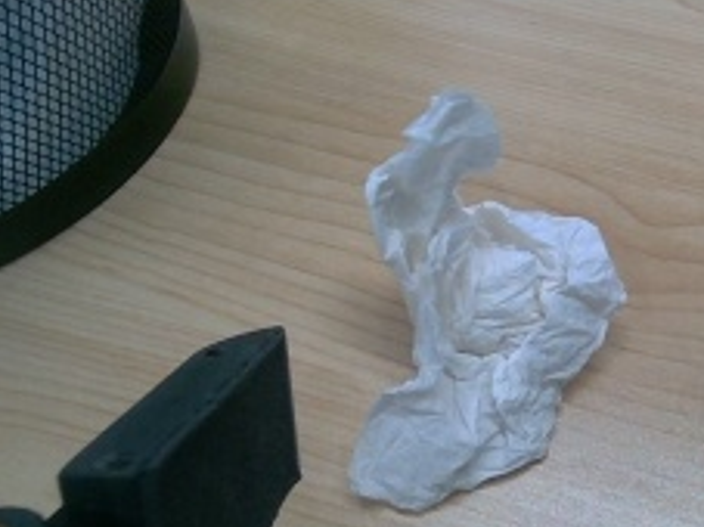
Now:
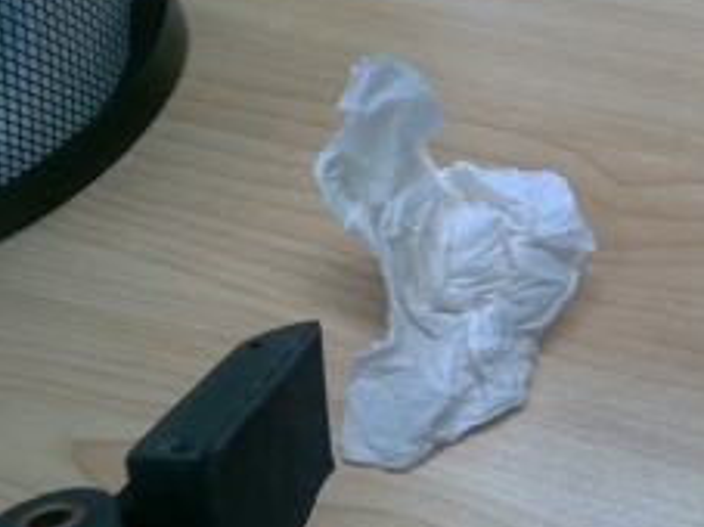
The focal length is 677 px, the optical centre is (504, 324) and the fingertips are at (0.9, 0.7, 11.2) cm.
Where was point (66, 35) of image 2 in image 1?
[75, 57]
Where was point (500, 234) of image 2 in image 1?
[532, 278]
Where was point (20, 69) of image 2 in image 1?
[28, 94]
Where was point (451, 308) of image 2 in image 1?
[474, 349]
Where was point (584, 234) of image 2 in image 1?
[616, 284]
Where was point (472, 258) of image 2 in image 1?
[501, 301]
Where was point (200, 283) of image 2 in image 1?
[210, 318]
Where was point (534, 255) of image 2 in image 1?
[565, 304]
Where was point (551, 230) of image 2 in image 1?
[583, 279]
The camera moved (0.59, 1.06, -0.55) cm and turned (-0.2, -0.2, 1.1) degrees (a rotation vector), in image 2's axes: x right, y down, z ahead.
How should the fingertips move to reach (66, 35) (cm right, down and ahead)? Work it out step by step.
Match in image 1: (75, 57)
Lens distortion: small
With the camera's turn undone = (75, 57) rotated by (0.2, 0.2, -1.1) degrees = (73, 63)
Parallax in y = 63 - 35 = 28 px
Pixels from centre = 63 - 324 = -261 px
Depth = (focal length * move down - pixels from centre * move ahead) / parallax = (677 * 1.06 - (-261) * (-0.55)) / 28 = (717.62 - 143.55) / 28 = 574.07 / 28 = 20.5 cm
Right of the camera: about -13.4 cm
Down from the camera: about -8.9 cm
From the fingertips = (right, down, depth) - fingertips = (-13.4, -8.9, 20.5) - (0.9, 0.7, 11.2) = (-14.3, -9.6, 9.3) cm
Would the fingertips close on that exact spot? no
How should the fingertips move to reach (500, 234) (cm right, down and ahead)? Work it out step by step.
Match in image 1: (532, 278)
Lens distortion: small
With the camera's turn undone = (532, 278) rotated by (0.2, 0.2, -1.1) degrees = (533, 275)
Parallax in y = 275 - 234 = 41 px
Pixels from centre = 275 - 324 = -49 px
Depth = (focal length * move down - pixels from centre * move ahead) / parallax = (677 * 1.06 - (-49) * (-0.55)) / 41 = (717.62 - 26.95) / 41 = 690.67 / 41 = 16.8 cm
Right of the camera = (x - centre x) * depth / focal length = (500 - 504) * 16.8 / 677 = -0.1 cm
Down from the camera = (y - centre y) * depth / focal length = (234 - 324) * 16.8 / 677 = -2.2 cm
From the fingertips = (right, down, depth) - fingertips = (-0.1, -2.2, 16.8) - (0.9, 0.7, 11.2) = (-1.0, -2.9, 5.6) cm
Would the fingertips close on that exact spot? no
